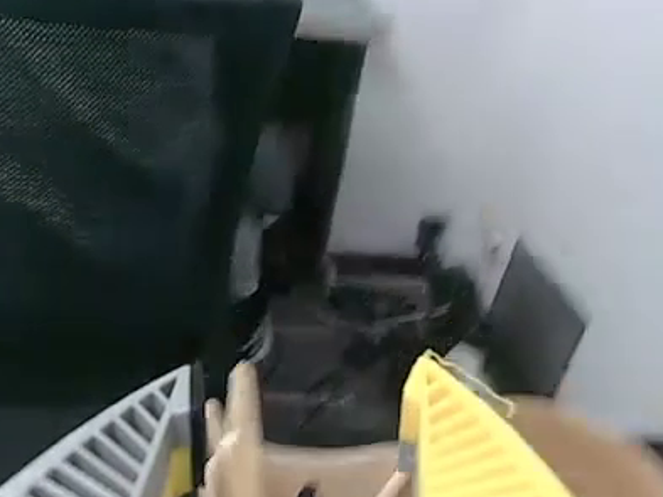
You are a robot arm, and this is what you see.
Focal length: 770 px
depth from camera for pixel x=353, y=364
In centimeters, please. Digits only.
147.6
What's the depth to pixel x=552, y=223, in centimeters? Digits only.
127.1
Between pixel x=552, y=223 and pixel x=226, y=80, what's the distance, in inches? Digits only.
29.5
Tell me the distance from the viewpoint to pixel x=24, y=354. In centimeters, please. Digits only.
79.5
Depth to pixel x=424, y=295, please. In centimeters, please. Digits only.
166.8
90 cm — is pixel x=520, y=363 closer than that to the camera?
No
